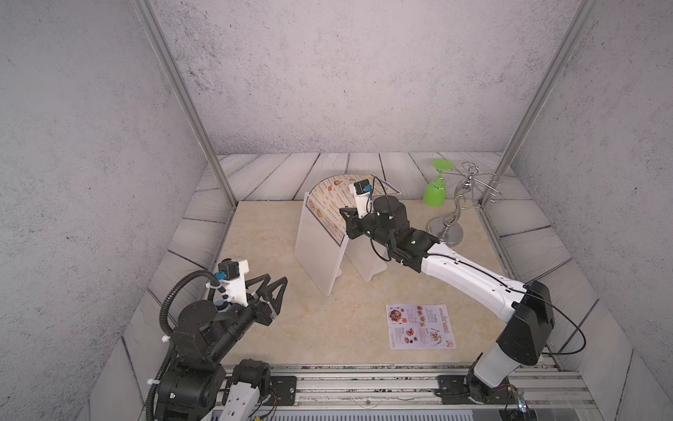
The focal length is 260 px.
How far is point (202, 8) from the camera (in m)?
0.73
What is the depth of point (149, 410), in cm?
40.7
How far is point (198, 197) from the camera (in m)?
0.99
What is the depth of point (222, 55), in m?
0.81
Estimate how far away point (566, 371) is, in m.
0.81
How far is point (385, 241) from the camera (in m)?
0.61
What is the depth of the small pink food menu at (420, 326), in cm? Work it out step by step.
Real size ≈ 14.3 cm
Edge pixels: (420, 303), (421, 348)
Apparent size = √((421 − 420)² + (348 − 303)²) = 45 px
Depth = focal length × real size ÷ apparent size = 260 × 14.3 ÷ 45 = 82.6 cm
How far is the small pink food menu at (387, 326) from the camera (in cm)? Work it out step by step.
Real size ≈ 13.8 cm
Edge pixels: (385, 304), (389, 348)
Apparent size = √((389 − 385)² + (348 − 304)²) = 44 px
Depth = focal length × real size ÷ apparent size = 260 × 13.8 ÷ 44 = 81.5 cm
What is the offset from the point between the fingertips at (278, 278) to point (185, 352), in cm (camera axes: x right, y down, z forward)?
-10.0, 7.8, -18.9
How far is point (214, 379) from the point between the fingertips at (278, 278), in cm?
22.9
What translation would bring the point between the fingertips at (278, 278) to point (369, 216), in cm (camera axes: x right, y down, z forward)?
21.7, -14.5, 5.1
